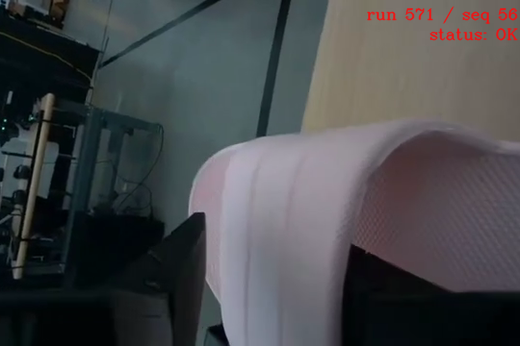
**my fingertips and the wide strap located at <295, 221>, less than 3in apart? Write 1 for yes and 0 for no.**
1

